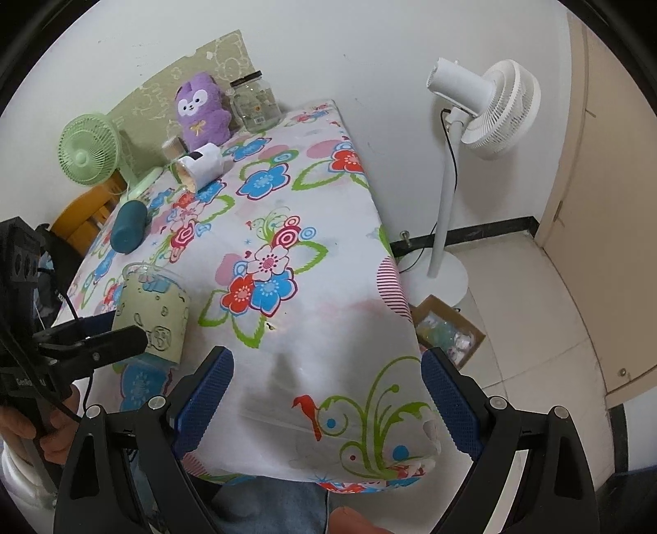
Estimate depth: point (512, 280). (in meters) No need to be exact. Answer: Point (512, 280) sits 0.86 meters from the camera.
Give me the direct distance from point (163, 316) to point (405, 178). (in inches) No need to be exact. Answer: The 3D distance between point (163, 316) and point (405, 178) comes to 32 inches.
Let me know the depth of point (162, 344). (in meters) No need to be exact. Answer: From the viewpoint of this photo, point (162, 344) is 0.15 meters away.
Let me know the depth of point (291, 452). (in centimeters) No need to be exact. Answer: From where the picture was taken, point (291, 452) is about 12 centimeters away.
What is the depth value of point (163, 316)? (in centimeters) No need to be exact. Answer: Point (163, 316) is at a depth of 16 centimeters.
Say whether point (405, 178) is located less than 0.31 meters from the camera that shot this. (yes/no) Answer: No
